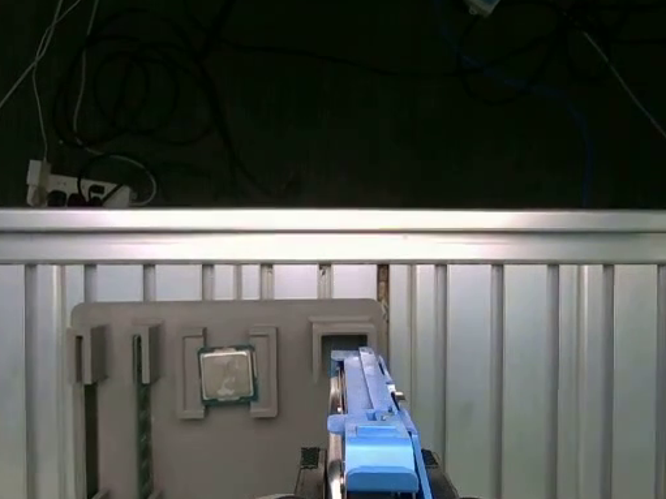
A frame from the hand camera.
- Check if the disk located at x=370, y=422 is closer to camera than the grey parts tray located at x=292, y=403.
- yes
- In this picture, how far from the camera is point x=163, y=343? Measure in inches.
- I'd estimate 13.3in.
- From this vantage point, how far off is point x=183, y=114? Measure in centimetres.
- 119.6cm, roughly.
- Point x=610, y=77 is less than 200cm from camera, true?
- yes
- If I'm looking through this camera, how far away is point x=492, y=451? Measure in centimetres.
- Its depth is about 35.4cm.
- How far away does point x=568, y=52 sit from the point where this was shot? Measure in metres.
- The camera is 1.226m from point x=568, y=52.
